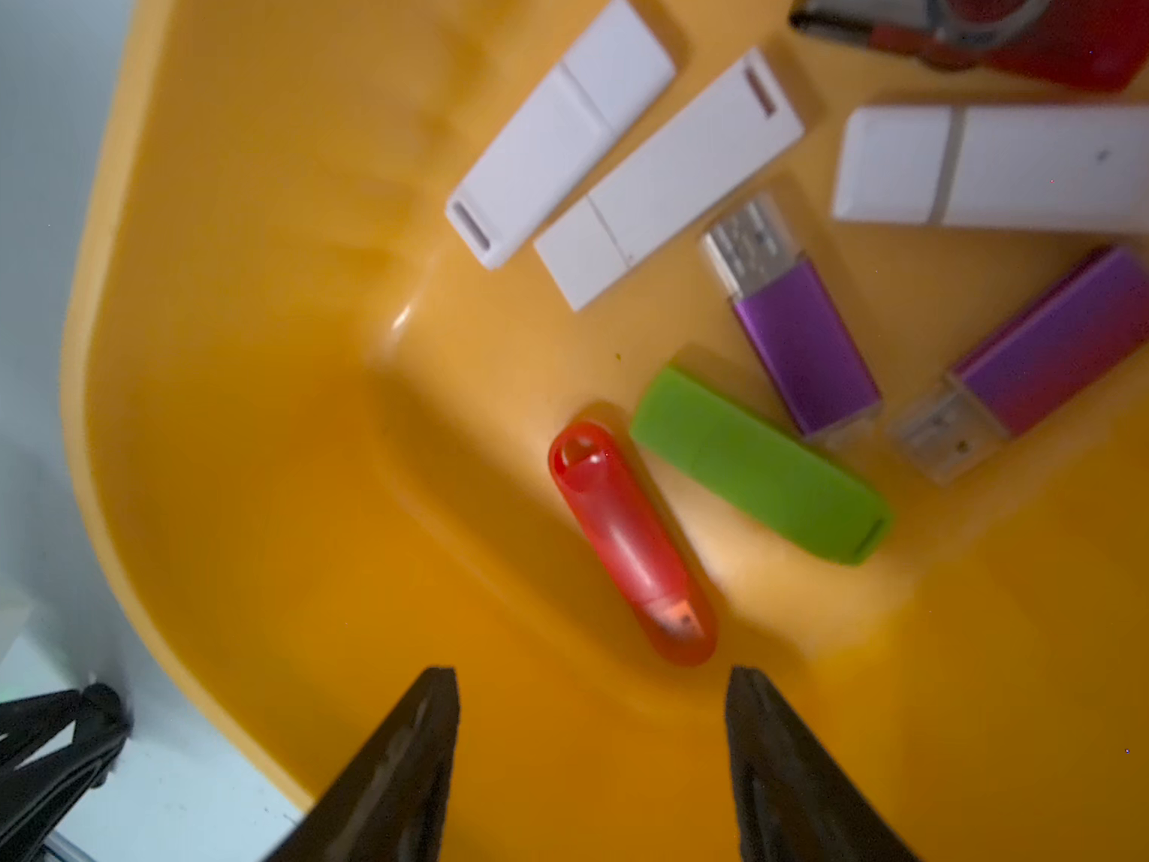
the red flash drive at column 628, row 538 aperture needed = 0.017 m
the green drive at column 763, row 468 span across = 0.019 m
camera-to-green drive at column 763, row 468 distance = 0.112 m
depth of the red flash drive at column 628, row 538 = 0.125 m
max dimension of the red flash drive at column 628, row 538 = 0.066 m
